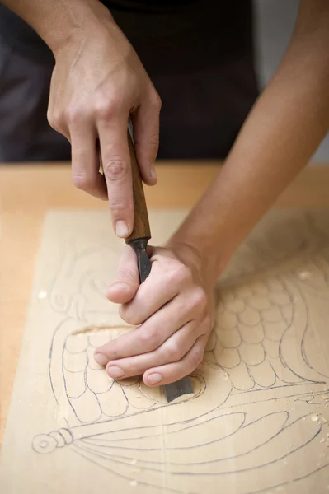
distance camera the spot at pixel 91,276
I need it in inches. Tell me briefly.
The distance from the camera to the spot at pixel 91,276 is 28.7 inches.
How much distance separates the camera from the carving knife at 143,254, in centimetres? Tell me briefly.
The range from the camera to the carving knife at 143,254 is 63.4 centimetres.
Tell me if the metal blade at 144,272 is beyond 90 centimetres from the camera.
No
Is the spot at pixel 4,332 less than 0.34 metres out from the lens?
No
